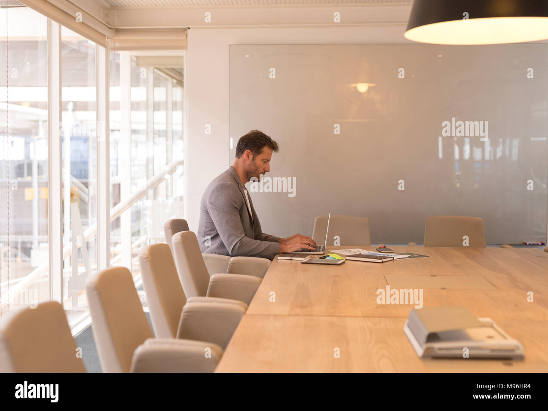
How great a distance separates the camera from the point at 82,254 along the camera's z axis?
490cm

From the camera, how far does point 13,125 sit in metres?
3.62

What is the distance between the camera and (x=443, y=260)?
3.33 metres

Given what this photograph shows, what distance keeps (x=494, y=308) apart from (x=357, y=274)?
854 mm

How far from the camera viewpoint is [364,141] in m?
5.11

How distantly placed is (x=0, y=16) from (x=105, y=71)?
1.75 meters

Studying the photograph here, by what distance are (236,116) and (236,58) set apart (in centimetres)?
59

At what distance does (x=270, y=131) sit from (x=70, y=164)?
1965 mm

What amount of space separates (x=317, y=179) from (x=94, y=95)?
2.42 metres

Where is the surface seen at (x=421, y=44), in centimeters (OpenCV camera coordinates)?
(148, -162, 500)

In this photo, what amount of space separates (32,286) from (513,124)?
470 centimetres

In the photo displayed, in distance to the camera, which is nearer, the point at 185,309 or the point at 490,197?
the point at 185,309

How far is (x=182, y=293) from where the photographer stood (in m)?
2.59

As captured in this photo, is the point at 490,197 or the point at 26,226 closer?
the point at 26,226

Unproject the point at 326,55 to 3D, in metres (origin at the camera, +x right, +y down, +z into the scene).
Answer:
(0.53, -1.53, 5.08)

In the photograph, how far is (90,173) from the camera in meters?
5.01

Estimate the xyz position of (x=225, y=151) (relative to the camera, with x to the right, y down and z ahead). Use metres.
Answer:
(-0.51, -0.57, 5.25)

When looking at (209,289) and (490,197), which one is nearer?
(209,289)

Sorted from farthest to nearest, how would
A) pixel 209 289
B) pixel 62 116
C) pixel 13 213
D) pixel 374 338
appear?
pixel 62 116
pixel 13 213
pixel 209 289
pixel 374 338

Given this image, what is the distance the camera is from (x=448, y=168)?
200 inches

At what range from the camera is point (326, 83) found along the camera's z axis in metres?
5.09

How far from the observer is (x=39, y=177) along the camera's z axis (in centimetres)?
405

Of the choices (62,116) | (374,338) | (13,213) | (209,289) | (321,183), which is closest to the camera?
(374,338)
